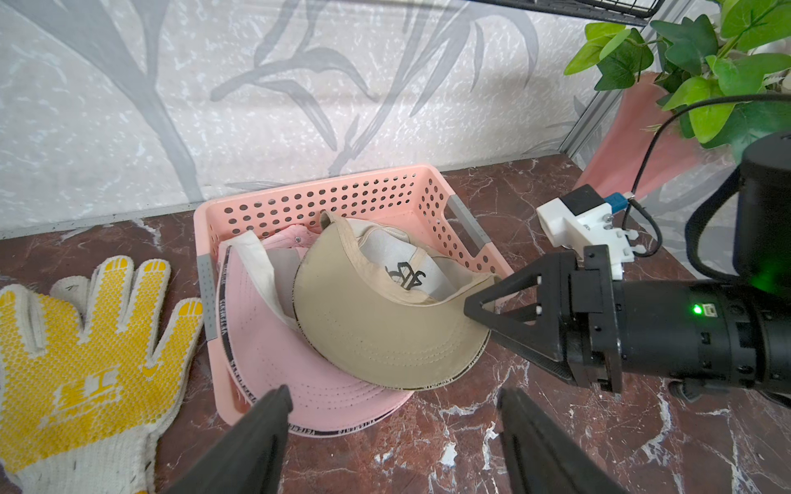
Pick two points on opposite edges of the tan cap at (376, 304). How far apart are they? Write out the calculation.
Actual size ~ 15.9 cm
Edges: (298, 270), (482, 351)
Size in pixels = sqrt((482 - 298)**2 + (351 - 270)**2) = 201 px
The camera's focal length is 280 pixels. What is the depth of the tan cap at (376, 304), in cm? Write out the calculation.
Depth = focal length * actual size / size in pixels = 280 * 15.9 / 201 = 22.1 cm
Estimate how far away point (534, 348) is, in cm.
17.9
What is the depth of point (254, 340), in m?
0.180
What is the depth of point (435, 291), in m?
0.292
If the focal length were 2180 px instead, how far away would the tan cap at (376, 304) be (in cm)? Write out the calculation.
Depth = focal length * actual size / size in pixels = 2180 * 15.9 / 201 = 172.4 cm
